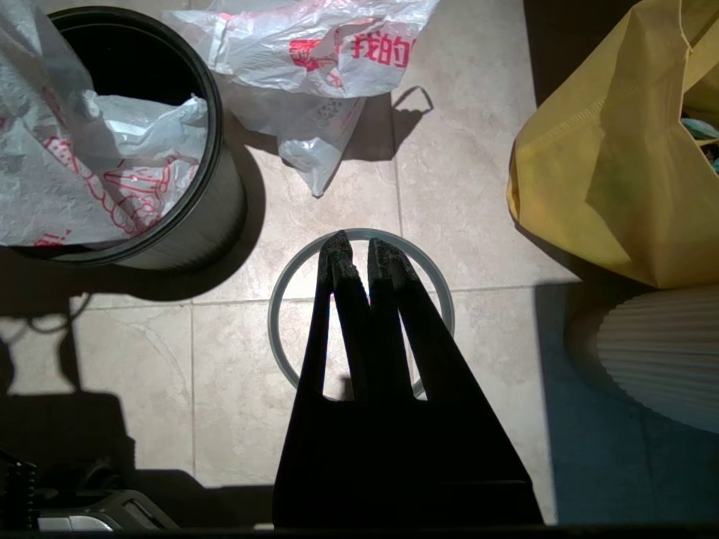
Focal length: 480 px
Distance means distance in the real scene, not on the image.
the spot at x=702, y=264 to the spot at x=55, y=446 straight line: 31 inches.
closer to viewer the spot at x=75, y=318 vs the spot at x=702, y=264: The spot at x=702, y=264.
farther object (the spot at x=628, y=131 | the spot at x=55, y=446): The spot at x=55, y=446.
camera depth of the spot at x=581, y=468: 24 inches.
